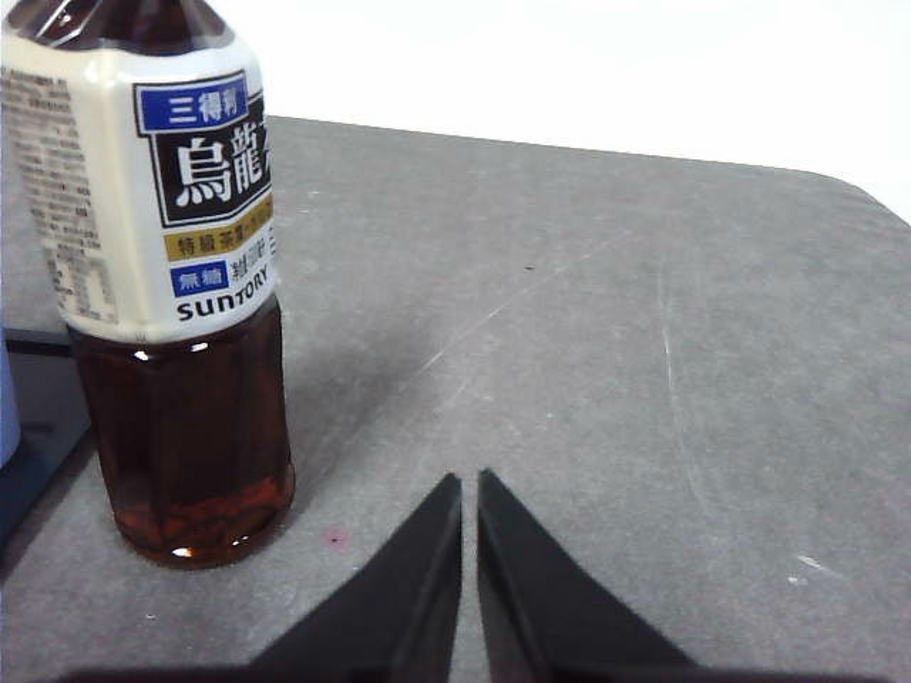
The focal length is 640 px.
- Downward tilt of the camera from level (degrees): 35
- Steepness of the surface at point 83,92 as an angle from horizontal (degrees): 79
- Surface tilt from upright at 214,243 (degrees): 1
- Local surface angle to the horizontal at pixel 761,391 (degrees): 0
